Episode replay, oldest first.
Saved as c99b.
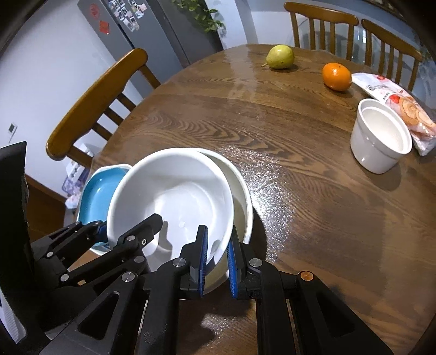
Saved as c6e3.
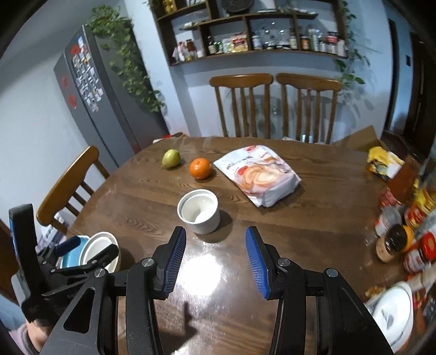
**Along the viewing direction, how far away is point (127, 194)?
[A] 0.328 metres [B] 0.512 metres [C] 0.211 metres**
B

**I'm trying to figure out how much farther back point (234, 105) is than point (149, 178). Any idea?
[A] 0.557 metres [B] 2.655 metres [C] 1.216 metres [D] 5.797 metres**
A

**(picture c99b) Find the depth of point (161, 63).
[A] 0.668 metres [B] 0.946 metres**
B

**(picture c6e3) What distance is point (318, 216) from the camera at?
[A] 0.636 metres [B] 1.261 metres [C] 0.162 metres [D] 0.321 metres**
D

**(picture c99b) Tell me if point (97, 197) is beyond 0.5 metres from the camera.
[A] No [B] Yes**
A

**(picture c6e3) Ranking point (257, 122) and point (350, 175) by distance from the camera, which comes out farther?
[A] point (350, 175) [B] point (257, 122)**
B

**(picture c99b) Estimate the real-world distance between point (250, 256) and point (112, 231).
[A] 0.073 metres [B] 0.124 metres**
B

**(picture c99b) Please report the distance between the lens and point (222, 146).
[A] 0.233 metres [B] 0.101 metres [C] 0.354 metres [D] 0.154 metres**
A

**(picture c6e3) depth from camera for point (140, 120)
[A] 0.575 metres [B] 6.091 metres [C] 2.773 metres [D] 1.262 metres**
D

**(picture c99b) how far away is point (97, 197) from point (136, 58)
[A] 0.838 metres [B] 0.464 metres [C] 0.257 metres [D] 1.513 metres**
B

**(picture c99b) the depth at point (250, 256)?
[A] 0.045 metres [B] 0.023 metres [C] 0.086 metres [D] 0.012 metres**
C

